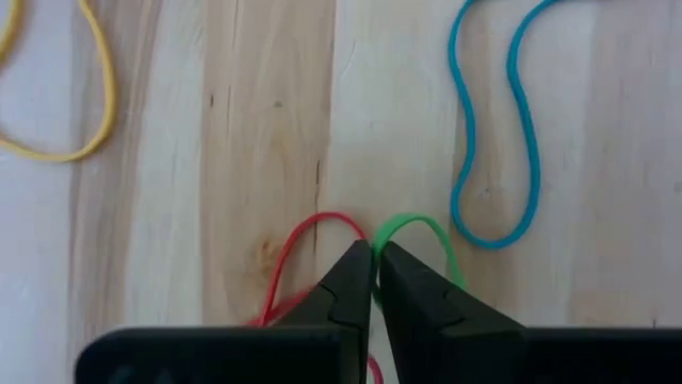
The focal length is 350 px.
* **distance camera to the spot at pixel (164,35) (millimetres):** 115
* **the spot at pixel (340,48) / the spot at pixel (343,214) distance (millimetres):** 57
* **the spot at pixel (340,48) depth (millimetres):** 117
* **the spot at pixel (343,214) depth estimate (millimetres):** 120
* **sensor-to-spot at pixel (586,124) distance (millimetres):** 122
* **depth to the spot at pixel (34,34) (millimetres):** 113
